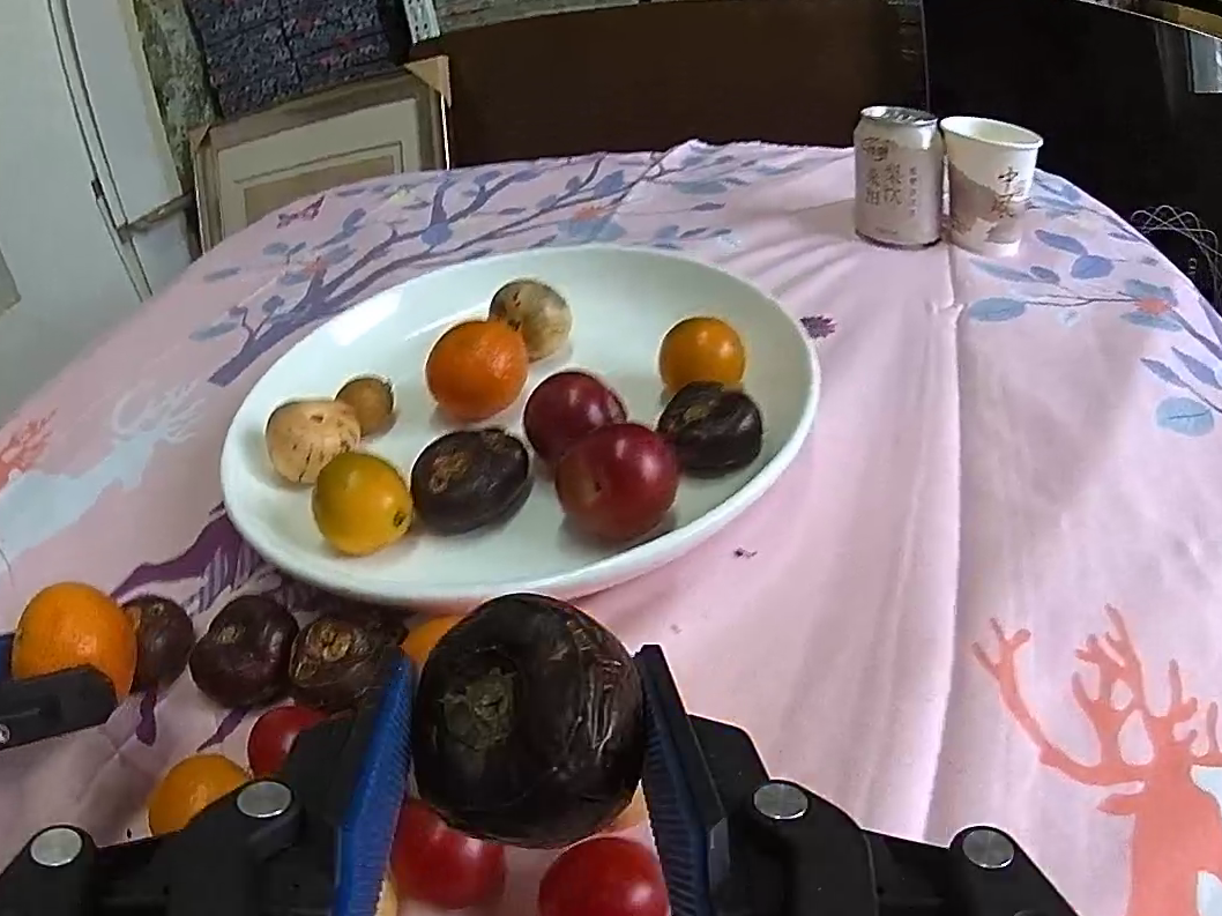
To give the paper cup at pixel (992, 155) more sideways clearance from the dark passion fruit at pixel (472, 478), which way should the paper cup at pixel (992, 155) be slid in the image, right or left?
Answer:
right
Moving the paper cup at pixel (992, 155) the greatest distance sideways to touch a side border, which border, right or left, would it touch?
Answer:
left
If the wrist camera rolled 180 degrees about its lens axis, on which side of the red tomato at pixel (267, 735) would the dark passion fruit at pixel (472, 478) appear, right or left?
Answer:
left
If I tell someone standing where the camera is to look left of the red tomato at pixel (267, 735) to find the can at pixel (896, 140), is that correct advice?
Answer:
no
